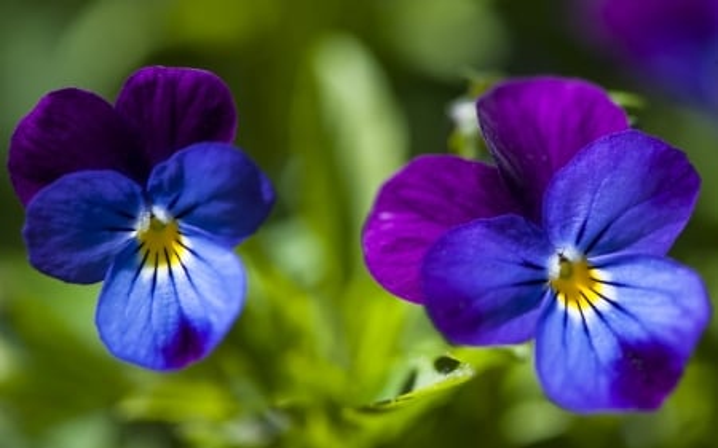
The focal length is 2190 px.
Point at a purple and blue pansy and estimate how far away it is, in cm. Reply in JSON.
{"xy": [551, 246], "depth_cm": 22.4}
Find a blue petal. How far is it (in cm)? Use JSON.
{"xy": [623, 337], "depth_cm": 21.9}
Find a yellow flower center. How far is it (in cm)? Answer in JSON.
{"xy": [578, 284], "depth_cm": 22.4}
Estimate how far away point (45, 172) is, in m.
0.22
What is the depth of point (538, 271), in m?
0.22
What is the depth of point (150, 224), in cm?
22.6
